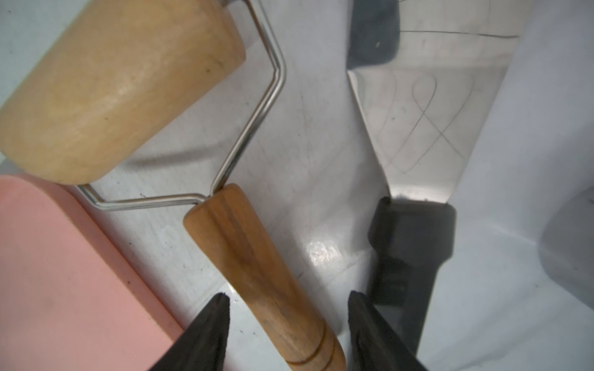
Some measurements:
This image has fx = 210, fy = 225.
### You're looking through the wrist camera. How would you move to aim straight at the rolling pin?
left 0.046 meters and up 0.092 meters

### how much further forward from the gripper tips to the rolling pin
about 0.009 meters

